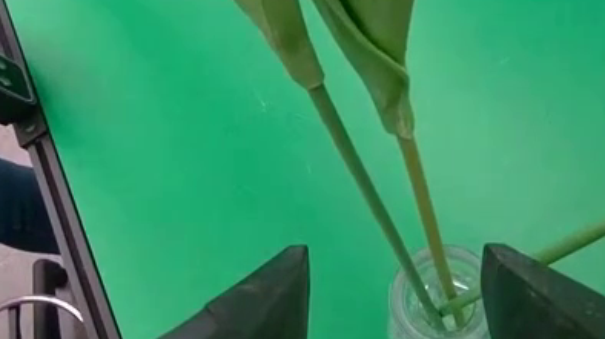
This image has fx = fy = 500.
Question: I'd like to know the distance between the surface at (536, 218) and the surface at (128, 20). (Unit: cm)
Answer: 36.2 centimetres.

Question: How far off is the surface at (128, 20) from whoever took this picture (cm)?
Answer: 44.2 centimetres.

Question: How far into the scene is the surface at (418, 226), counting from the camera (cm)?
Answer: 29.1 centimetres.

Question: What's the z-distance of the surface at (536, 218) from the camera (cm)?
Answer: 27.0 centimetres.

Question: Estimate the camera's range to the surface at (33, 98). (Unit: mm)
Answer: 435 millimetres.

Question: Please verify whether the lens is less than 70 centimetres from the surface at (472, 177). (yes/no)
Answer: Yes.

